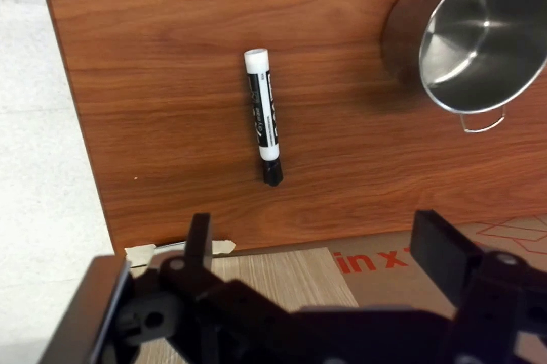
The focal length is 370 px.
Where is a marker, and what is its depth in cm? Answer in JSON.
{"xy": [257, 59], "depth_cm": 27.5}
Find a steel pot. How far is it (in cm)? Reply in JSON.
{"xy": [466, 46], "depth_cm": 29.7}
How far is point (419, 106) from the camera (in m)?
0.329
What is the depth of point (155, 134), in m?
0.312
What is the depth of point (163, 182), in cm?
33.4
